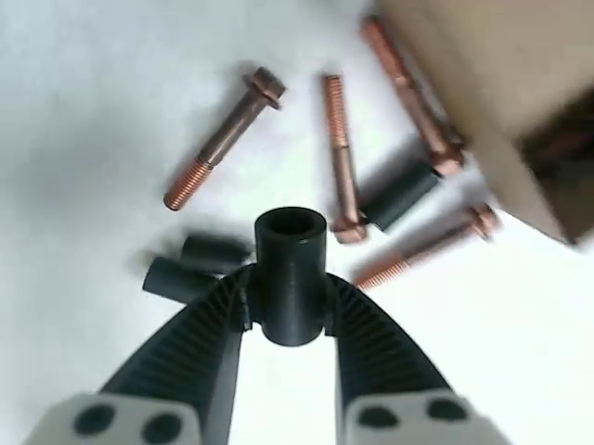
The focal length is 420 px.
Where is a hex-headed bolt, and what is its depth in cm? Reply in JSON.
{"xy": [349, 229], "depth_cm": 18.7}
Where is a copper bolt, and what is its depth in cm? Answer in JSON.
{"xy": [264, 88], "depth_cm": 16.7}
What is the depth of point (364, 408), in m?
0.078
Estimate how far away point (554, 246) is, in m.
0.210
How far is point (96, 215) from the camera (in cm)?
19.7
